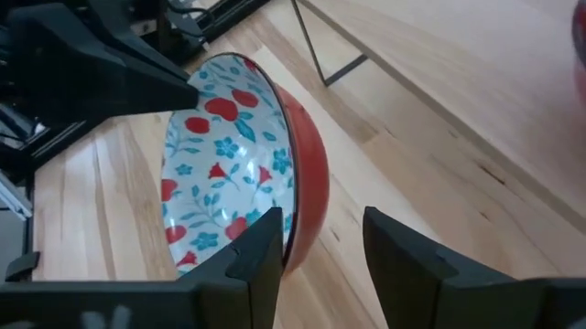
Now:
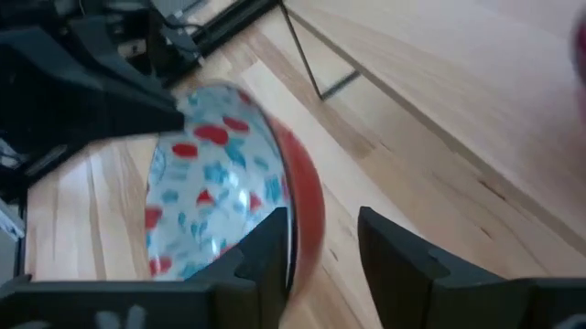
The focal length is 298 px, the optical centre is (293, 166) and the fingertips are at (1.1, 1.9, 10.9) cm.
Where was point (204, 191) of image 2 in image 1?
[216, 164]
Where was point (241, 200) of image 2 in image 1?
[251, 172]
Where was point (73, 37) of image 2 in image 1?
[92, 13]
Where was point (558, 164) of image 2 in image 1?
[559, 145]
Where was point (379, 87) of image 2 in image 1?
[384, 69]
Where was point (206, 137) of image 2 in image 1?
[217, 111]
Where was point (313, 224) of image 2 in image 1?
[315, 197]
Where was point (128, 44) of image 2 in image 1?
[139, 23]
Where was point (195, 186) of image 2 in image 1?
[207, 160]
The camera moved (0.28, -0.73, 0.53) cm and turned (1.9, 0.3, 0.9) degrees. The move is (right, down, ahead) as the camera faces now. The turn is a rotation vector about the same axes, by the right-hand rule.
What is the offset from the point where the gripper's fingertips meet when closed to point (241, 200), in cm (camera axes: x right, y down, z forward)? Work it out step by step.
Match in image 1: (251, 172)
Lens distortion: small, but there's too little parallax to triangulate reliably
Estimated depth ~ 14.9 cm
Right of the camera = (x - centre x) * depth / focal length = (241 - 293) * 14.9 / 298 = -2.6 cm
Down from the camera = (y - centre y) * depth / focal length = (200 - 166) * 14.9 / 298 = 1.7 cm
From the fingertips = (right, down, depth) - fingertips = (-2.6, 1.7, 14.9) - (1.1, 1.9, 10.9) = (-3.7, -0.2, 4.0) cm
Between the fingers? no
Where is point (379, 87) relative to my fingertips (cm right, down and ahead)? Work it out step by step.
Match in image 1: (384, 69)
Lens distortion: small
Corrected for the turn = (384, 69) rotated by (-1.9, -0.3, -0.9) degrees = (380, 79)
Disparity in y = 79 - 87 = -8 px, too small to triangulate
Estimated depth ~ 21.4 cm
Right of the camera = (x - centre x) * depth / focal length = (379 - 293) * 21.4 / 298 = 6.2 cm
Down from the camera = (y - centre y) * depth / focal length = (87 - 166) * 21.4 / 298 = -5.7 cm
From the fingertips = (right, down, depth) - fingertips = (6.2, -5.7, 21.4) - (1.1, 1.9, 10.9) = (5.1, -7.6, 10.5) cm
Between the fingers? no
